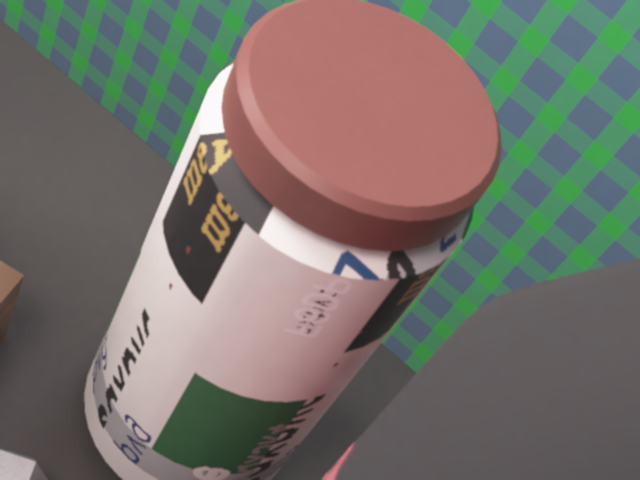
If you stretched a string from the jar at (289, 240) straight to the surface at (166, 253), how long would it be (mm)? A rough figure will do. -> 43 mm
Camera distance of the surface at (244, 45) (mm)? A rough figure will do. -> 238 mm
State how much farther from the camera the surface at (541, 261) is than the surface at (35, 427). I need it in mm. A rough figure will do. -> 437 mm
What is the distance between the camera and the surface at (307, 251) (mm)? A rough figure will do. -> 236 mm
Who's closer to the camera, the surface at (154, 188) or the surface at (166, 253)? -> the surface at (166, 253)
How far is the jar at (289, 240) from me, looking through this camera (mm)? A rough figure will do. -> 236 mm
